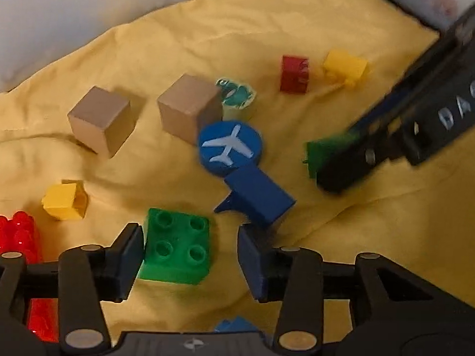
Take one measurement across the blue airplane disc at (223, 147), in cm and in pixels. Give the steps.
Actual size ~ 3.9 cm
Edge pixels: (199, 156), (260, 136)
Size in the image = sqrt((260 - 199)**2 + (156 - 136)**2) = 64 px
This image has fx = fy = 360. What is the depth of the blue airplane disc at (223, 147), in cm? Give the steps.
Depth = focal length * actual size / size in the image = 360 * 3.9 / 64 = 21.9 cm
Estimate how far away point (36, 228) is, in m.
0.18
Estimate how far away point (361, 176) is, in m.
0.16
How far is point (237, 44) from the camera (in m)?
0.28
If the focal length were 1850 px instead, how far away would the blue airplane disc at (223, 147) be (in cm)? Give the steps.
Depth = focal length * actual size / size in the image = 1850 * 3.9 / 64 = 112.7 cm
